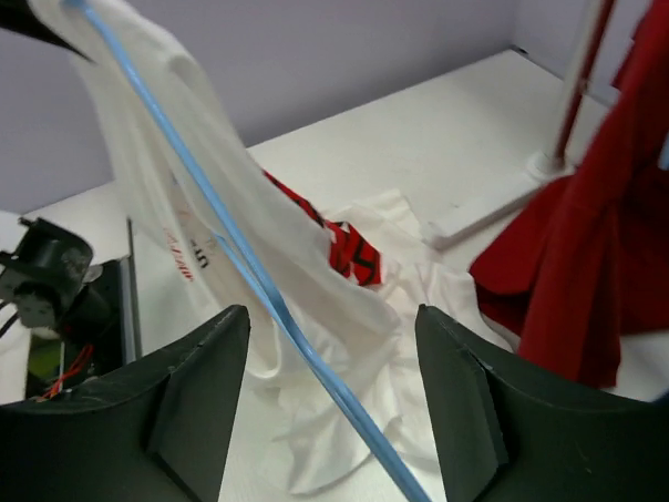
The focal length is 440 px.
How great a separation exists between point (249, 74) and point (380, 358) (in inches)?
19.10

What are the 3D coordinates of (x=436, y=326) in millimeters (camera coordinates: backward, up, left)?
(-123, -21, -29)

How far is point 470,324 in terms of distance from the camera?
44.1 cm

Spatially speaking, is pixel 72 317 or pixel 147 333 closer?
pixel 72 317

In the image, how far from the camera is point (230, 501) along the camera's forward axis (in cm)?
37.2

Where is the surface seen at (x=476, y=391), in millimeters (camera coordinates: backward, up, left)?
(-88, -29, -29)

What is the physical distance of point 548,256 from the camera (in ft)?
0.99

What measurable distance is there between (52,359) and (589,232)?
55.4cm

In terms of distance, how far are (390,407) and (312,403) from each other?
74 millimetres

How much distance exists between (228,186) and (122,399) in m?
0.17

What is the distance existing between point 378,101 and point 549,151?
1.050 ft

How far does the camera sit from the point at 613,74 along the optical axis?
0.62 m

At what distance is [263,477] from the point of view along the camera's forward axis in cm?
38.1

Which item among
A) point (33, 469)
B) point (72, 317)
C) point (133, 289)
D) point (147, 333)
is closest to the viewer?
point (33, 469)

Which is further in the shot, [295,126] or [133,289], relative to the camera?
[295,126]

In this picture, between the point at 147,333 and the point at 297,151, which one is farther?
the point at 297,151

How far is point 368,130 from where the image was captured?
0.69 m

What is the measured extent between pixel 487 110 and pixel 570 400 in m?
0.68

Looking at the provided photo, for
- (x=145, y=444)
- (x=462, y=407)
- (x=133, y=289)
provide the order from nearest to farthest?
(x=145, y=444) < (x=462, y=407) < (x=133, y=289)

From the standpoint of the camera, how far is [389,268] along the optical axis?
507mm

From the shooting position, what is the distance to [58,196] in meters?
0.69

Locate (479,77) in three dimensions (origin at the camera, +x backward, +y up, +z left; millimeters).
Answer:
(-737, 294, -245)

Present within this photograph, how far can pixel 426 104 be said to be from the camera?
2.334 ft
